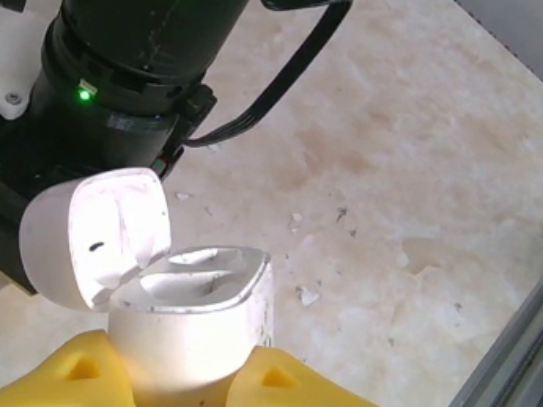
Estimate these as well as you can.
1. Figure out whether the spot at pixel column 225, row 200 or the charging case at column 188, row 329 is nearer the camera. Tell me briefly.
The charging case at column 188, row 329, I think.
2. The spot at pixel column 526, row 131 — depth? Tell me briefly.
63.2 cm from the camera.
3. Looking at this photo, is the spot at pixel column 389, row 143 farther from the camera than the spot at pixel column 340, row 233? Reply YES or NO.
YES
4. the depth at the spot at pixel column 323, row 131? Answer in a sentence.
It's 48.6 cm away.
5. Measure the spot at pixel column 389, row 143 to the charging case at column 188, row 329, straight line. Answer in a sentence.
I'd say 45.2 cm.
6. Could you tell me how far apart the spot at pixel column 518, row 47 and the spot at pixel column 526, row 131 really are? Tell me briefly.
roughly 20.0 cm
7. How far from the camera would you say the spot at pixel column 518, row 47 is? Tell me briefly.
Estimated at 78.4 cm.
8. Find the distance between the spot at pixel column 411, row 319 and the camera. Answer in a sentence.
It's roughly 42.4 cm from the lens.
